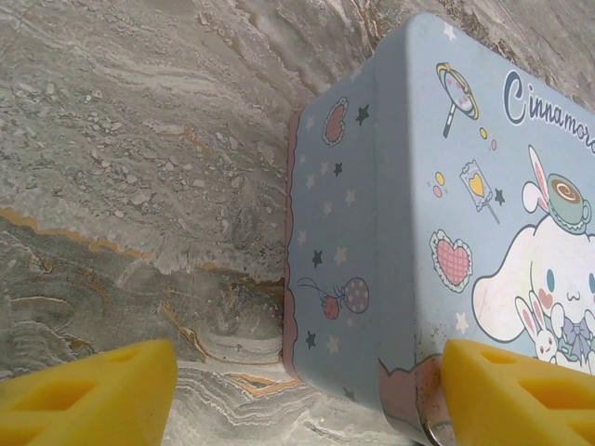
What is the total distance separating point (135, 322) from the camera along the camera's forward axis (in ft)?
0.413

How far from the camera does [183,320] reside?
13.5 cm

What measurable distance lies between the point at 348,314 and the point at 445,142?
6.1 centimetres

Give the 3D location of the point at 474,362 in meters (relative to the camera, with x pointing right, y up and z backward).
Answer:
(0.038, -0.029, -0.076)

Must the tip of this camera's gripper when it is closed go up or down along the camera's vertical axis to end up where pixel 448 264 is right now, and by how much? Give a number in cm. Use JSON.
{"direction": "up", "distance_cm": 2.3}

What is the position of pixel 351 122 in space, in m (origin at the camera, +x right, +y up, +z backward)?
(0.020, 0.035, -0.126)

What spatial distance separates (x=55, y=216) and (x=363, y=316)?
104 mm

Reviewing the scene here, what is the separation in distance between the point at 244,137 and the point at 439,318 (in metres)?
0.106

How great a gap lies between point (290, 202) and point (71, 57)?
0.096m

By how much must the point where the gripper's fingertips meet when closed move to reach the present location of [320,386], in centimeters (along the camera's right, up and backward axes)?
(0.7, -2.3, -3.5)

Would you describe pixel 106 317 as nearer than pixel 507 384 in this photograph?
No

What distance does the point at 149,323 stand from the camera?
0.421 ft

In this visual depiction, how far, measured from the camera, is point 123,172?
0.130 m

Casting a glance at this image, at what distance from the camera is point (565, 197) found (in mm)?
142

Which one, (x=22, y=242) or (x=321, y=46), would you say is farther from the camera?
(x=321, y=46)

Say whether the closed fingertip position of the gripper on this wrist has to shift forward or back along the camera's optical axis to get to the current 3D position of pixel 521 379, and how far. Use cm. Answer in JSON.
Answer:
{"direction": "back", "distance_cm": 2.4}

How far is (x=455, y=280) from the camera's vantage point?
0.335ft

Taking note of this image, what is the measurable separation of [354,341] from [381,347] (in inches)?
0.47

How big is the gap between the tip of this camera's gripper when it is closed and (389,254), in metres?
0.038

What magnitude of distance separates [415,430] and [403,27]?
0.373 ft

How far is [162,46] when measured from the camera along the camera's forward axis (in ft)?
0.472

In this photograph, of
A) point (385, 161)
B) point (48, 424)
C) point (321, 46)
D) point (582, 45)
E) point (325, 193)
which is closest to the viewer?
point (48, 424)

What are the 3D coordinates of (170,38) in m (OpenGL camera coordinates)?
(-0.051, 0.075, -0.146)

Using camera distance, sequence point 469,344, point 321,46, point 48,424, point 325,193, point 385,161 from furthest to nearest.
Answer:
1. point 321,46
2. point 325,193
3. point 385,161
4. point 469,344
5. point 48,424

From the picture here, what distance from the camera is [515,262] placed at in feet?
0.389

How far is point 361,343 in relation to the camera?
11.0 cm

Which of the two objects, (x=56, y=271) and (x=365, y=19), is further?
(x=365, y=19)
